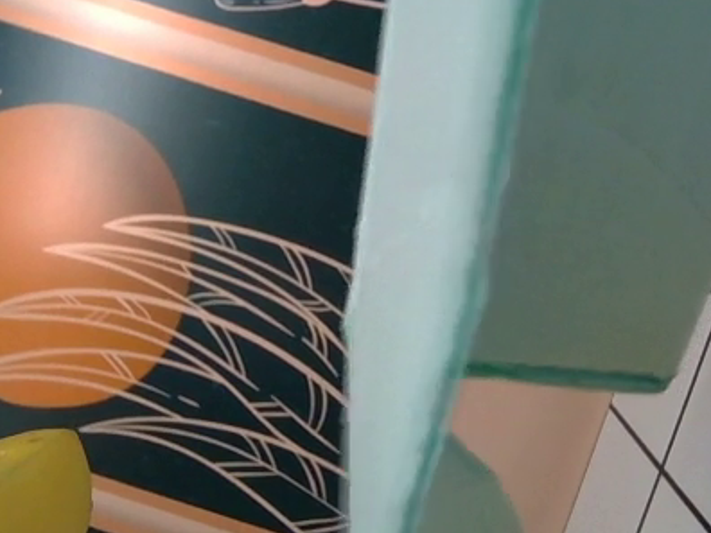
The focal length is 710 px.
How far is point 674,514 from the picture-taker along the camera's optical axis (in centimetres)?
35.8

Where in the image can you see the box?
[449,225]

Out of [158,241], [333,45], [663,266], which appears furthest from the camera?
[158,241]

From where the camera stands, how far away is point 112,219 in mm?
531

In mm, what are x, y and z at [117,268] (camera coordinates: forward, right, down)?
(537, -176, 0)

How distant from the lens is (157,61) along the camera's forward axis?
0.508 meters

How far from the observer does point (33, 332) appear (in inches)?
21.68

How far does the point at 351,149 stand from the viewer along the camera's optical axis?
507 mm

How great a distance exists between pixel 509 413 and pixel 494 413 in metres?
0.010

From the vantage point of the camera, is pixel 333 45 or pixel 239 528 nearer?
pixel 333 45

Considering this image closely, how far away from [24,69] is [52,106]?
0.034 metres

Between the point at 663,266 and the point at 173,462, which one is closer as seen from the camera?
the point at 663,266

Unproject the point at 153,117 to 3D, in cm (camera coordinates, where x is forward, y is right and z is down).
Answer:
(51.5, -14.6, -10.8)

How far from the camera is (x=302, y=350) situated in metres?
0.534

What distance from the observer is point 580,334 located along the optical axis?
8.8cm

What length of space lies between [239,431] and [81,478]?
0.465 metres

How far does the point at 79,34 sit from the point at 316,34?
6.79 inches

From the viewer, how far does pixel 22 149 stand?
0.528 m
